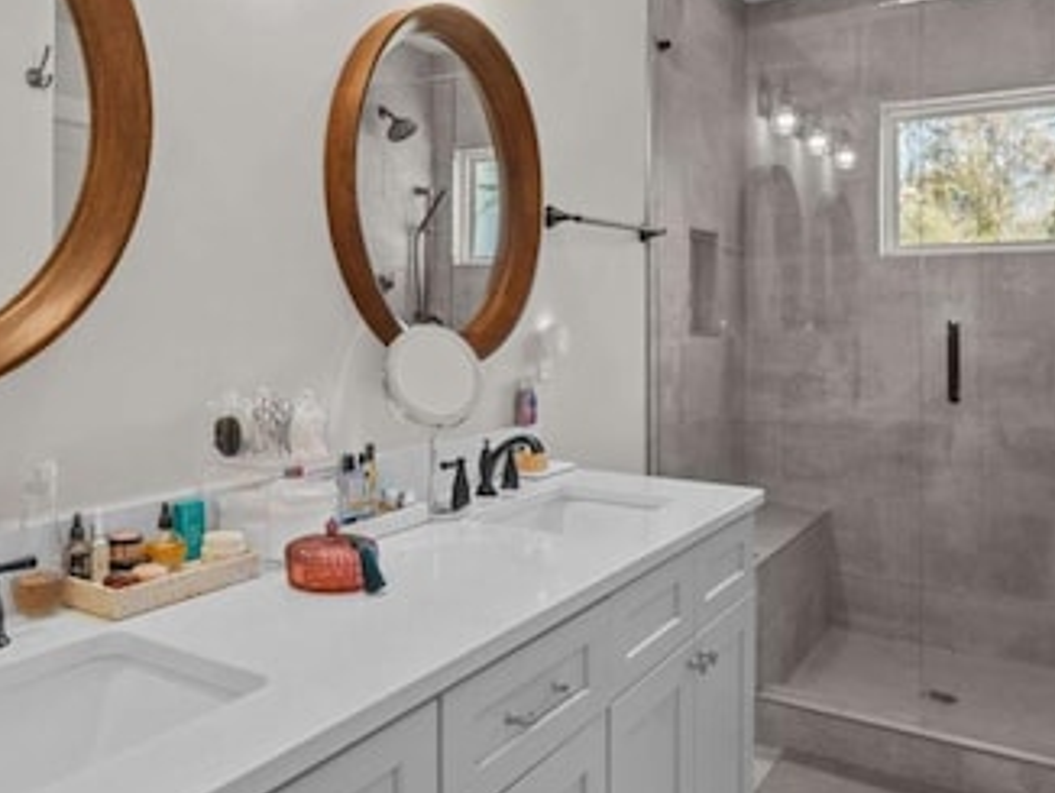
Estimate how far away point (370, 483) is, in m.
1.885
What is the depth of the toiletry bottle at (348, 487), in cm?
185.7
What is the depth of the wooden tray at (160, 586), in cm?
137.4
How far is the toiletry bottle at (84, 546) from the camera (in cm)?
140.5
